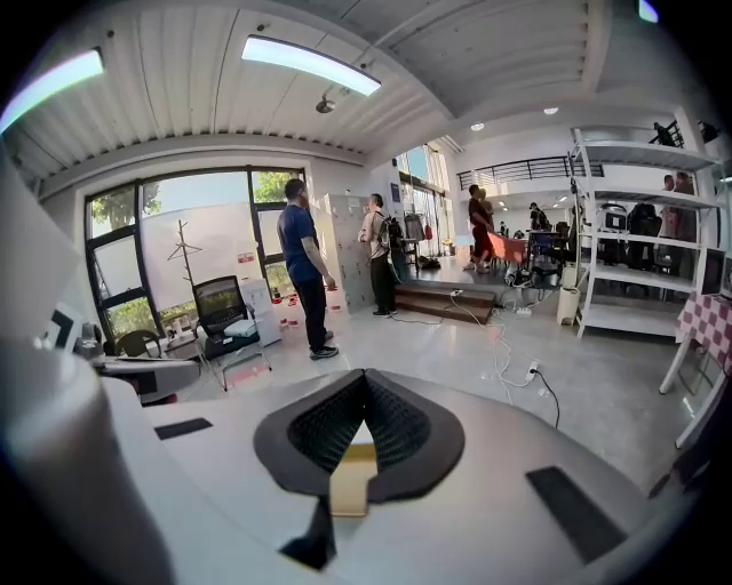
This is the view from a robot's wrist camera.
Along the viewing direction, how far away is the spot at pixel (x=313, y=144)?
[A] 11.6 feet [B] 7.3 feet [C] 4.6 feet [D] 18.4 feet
[B]

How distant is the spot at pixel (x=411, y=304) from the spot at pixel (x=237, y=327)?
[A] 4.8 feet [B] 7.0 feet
[B]

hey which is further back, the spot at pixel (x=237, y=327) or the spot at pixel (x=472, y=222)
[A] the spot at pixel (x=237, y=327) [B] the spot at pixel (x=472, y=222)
[B]

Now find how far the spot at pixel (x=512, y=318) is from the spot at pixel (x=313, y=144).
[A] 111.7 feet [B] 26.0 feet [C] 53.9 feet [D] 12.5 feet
[D]

